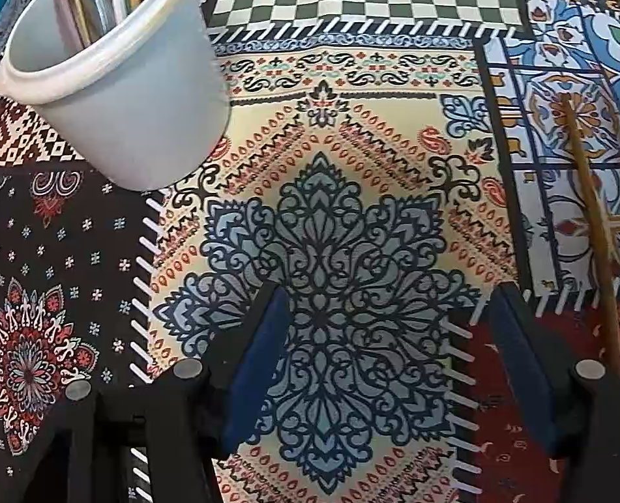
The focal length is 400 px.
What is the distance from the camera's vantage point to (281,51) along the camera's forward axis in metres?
0.208

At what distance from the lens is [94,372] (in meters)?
0.169

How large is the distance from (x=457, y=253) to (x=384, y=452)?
0.297 ft

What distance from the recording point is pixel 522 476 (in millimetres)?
134

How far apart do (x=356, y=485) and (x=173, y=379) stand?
4.01 inches

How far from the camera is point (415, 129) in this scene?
0.184 meters

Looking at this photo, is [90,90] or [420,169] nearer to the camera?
[90,90]

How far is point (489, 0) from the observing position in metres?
0.202

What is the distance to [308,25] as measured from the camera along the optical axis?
0.211m

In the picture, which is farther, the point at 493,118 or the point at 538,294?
the point at 493,118

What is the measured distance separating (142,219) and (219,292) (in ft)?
0.184

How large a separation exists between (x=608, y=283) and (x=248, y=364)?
0.160 metres

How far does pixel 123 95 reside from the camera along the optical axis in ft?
0.411

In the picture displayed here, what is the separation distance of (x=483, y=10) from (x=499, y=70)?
0.179 feet

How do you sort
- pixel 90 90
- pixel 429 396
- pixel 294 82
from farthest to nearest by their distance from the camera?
pixel 294 82, pixel 429 396, pixel 90 90

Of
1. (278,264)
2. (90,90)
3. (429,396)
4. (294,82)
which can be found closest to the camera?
(90,90)

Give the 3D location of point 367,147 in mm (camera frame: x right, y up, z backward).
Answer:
(27, 49, -183)

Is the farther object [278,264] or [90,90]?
[278,264]

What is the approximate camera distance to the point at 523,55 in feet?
0.622

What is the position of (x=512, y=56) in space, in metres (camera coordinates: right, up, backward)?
(0.115, 0.112, -0.190)

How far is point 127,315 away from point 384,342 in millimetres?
117

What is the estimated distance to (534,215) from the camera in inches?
6.46

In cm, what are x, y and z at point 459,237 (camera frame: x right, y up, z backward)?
(6.5, 0.5, -16.6)
